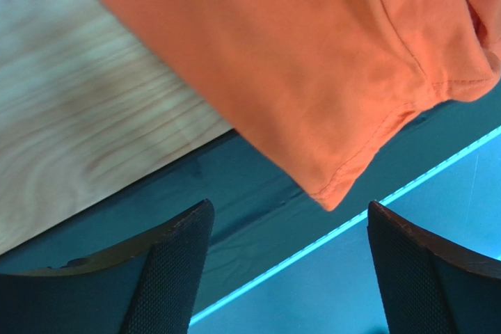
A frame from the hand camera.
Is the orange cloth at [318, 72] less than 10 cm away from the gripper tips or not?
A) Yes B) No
A
